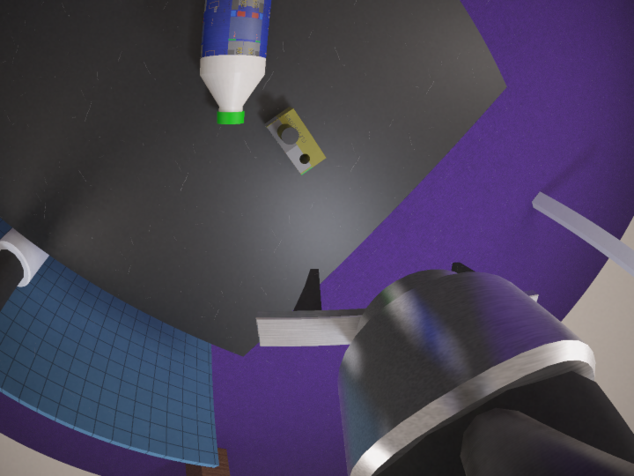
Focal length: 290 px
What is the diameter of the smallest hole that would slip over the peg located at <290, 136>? approx. 19 millimetres
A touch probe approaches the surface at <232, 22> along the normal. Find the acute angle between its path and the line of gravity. approx. 5°
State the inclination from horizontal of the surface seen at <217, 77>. approx. 39°
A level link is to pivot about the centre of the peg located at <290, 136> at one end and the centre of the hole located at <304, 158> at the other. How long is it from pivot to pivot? approx. 43 millimetres
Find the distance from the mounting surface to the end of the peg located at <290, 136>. approx. 33 millimetres
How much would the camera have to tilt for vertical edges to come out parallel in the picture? approx. 56°
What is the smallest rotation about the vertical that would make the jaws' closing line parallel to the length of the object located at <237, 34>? approx. 84°
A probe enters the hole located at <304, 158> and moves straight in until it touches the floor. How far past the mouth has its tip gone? approx. 23 millimetres
